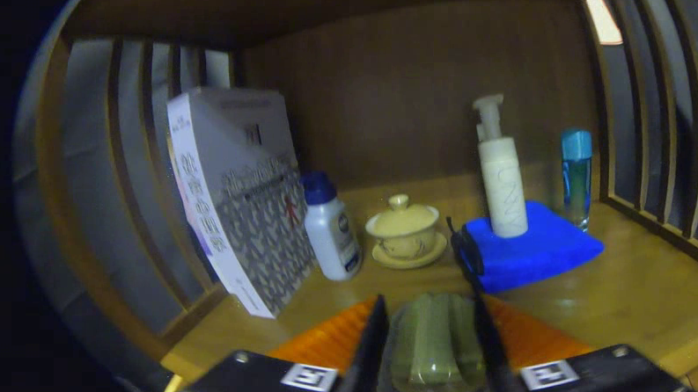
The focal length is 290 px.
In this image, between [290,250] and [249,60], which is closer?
[290,250]

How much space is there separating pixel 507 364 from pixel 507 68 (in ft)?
1.220

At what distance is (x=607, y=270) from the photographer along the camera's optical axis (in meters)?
0.179

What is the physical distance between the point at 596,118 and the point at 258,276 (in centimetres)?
47.3

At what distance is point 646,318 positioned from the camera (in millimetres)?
106

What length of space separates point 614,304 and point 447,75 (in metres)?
0.350

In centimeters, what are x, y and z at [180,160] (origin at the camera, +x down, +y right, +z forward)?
(-3.1, -15.2, 22.2)

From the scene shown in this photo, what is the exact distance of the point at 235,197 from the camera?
0.832ft

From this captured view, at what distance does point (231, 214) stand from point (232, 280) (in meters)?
0.075

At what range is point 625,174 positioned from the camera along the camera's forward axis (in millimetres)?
241

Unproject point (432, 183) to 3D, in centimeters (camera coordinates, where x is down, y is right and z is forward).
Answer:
(-1.9, 11.1, 37.4)

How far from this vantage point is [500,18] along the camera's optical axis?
0.888 feet

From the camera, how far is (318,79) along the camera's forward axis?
37.3 cm

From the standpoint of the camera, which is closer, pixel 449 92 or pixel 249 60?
pixel 449 92

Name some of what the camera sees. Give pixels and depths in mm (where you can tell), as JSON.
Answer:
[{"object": "pump bottle", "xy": [501, 181], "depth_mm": 271}, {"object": "blue vial", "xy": [576, 175], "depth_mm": 234}, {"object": "tilted box", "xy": [235, 194], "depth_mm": 254}, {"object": "yellow lidded cup", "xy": [403, 228], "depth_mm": 281}, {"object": "white bottle", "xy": [330, 225], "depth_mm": 289}, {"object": "slatted side wall", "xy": [676, 115]}]

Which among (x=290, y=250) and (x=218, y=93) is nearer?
(x=218, y=93)

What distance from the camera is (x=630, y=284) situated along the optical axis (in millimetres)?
147

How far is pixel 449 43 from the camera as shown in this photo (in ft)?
1.003
